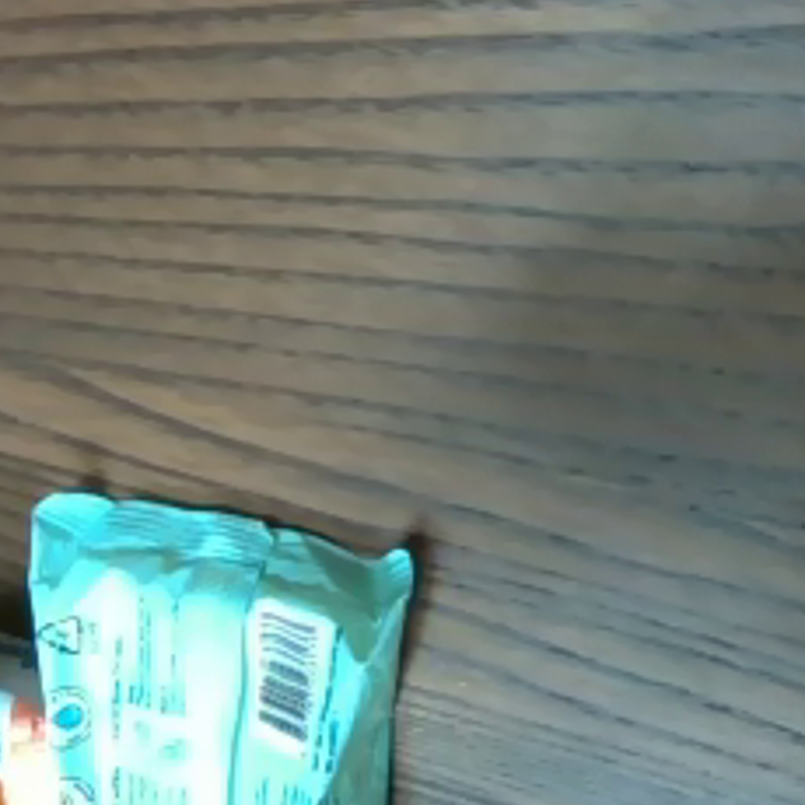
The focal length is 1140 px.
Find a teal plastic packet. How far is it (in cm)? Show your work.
Position in the image: (222, 624)
Edge pixels: (62, 776), (387, 797)
Size in the image = sqrt((387 - 62)^2 + (797 - 776)^2) = 326 px
Physical size: about 6.6 cm
Depth = focal length * physical size / size in the image = 1140 * 6.6 / 326 = 23.1 cm
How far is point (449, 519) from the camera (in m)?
0.212
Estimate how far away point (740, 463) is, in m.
0.190
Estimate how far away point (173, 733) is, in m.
0.225
